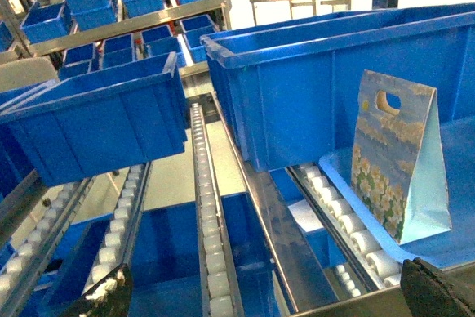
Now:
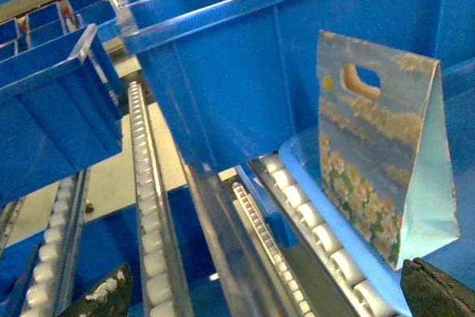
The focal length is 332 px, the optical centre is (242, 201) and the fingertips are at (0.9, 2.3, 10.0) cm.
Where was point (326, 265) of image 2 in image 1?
[346, 242]
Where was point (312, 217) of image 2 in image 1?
[340, 209]
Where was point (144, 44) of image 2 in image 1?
[237, 63]
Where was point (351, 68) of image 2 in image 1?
[383, 94]
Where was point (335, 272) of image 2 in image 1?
[353, 246]
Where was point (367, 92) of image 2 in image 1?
[391, 110]
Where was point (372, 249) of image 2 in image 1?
[384, 231]
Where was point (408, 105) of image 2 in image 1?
[416, 117]
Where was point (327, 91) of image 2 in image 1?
[364, 111]
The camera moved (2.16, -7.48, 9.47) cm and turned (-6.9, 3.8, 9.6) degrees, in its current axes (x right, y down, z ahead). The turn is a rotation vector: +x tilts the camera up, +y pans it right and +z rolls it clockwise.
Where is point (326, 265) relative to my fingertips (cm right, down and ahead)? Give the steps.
In image 1: (346, 242)
Lens distortion: small
With the camera's turn undone = (346, 242) rotated by (6.9, -3.8, -9.6) degrees = (324, 186)
Disparity in y = 186 - 265 = -79 px
Pixels from centre = 186 - 201 = -15 px
Depth = (focal length * move down - pixels from centre * move ahead) / disparity = (332 * (-7.48) - (-15) * 9.47) / (-79) = (-2483.36 - (-142.05)) / (-79) = -2341.31 / (-79) = 29.6 cm
Right of the camera = (x - centre x) * depth / focal length = (326 - 242) * 29.6 / 332 = 7.5 cm
Down from the camera = (y - centre y) * depth / focal length = (265 - 201) * 29.6 / 332 = 5.7 cm
From the fingertips = (right, down, depth) - fingertips = (7.5, 5.7, 29.6) - (0.9, 2.3, 10.0) = (6.6, 3.4, 19.6) cm
Is that point where the fingertips would close? no
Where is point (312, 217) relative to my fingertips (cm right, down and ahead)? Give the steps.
In image 1: (340, 209)
Lens distortion: small
With the camera's turn undone = (340, 209) rotated by (6.9, -3.8, -9.6) degrees = (314, 155)
Disparity in y = 155 - 217 = -62 px
Pixels from centre = 155 - 201 = -46 px
Depth = (focal length * move down - pixels from centre * move ahead) / disparity = (332 * (-7.48) - (-46) * 9.47) / (-62) = (-2483.36 - (-435.62)) / (-62) = -2047.74 / (-62) = 33.0 cm
Right of the camera = (x - centre x) * depth / focal length = (312 - 242) * 33.0 / 332 = 7.0 cm
Down from the camera = (y - centre y) * depth / focal length = (217 - 201) * 33.0 / 332 = 1.6 cm
From the fingertips = (right, down, depth) - fingertips = (7.0, 1.6, 33.0) - (0.9, 2.3, 10.0) = (6.1, -0.7, 23.0) cm
Is that point where the fingertips would close? no
